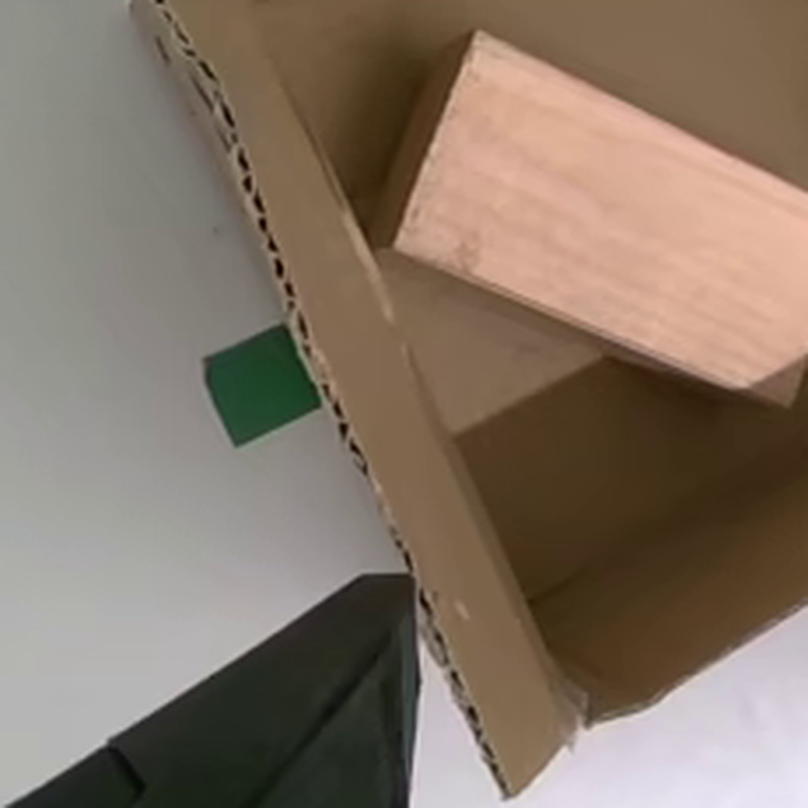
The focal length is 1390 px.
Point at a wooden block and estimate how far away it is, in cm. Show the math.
Location: (550, 194)
Opposite edges: (575, 324), (665, 123)
Span in the image = √((665 − 575)² + (324 − 123)²) = 220 px
Real span ≈ 6.2 cm
Depth = focal length × real span / span in the image = 1390 × 6.2 / 220 = 39.2 cm
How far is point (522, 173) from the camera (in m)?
0.374
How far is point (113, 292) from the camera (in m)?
0.384
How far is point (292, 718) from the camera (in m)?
0.077
